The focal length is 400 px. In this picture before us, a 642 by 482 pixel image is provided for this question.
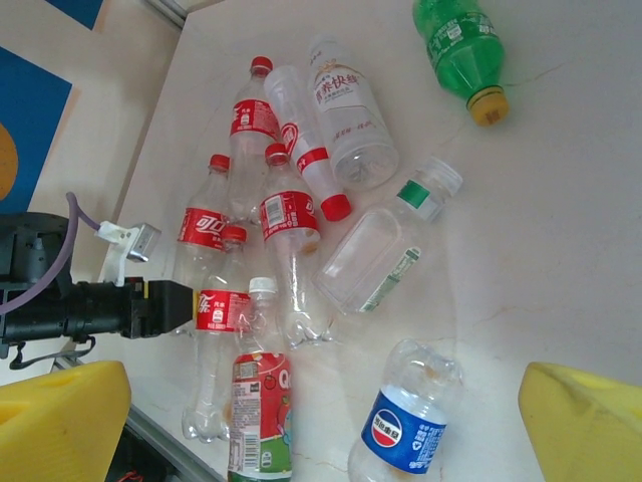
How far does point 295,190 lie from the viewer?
43.3 cm

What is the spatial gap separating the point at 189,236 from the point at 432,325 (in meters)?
0.310

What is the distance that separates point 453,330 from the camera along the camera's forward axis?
34.3 centimetres

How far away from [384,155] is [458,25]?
13.0 cm

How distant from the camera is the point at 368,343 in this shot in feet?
1.269

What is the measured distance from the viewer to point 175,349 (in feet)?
1.815

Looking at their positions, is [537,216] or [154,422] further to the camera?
[154,422]

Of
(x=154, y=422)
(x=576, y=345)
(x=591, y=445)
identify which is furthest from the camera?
(x=154, y=422)

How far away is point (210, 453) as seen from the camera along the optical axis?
18.42 inches

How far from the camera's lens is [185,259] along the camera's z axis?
0.500 metres

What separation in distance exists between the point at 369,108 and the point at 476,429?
0.305 m

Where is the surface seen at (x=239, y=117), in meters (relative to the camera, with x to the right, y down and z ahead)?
(-0.101, -0.156, 0.499)

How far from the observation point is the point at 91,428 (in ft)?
0.266

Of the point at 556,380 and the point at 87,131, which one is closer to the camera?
the point at 556,380

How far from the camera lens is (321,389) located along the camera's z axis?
0.404 metres

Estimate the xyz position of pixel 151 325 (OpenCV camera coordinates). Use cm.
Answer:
(-18.3, 9.3, 43.0)

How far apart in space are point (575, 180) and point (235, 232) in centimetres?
35.7
